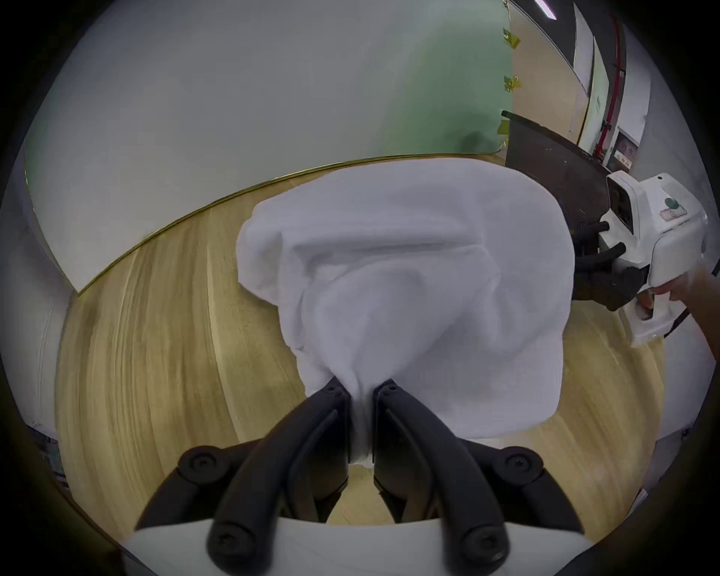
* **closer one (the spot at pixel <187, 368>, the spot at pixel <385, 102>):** spot at pixel <187, 368>
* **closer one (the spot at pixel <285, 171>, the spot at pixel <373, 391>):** spot at pixel <373, 391>
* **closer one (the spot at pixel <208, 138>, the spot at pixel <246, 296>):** spot at pixel <246, 296>
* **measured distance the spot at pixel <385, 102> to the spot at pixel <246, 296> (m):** 0.382
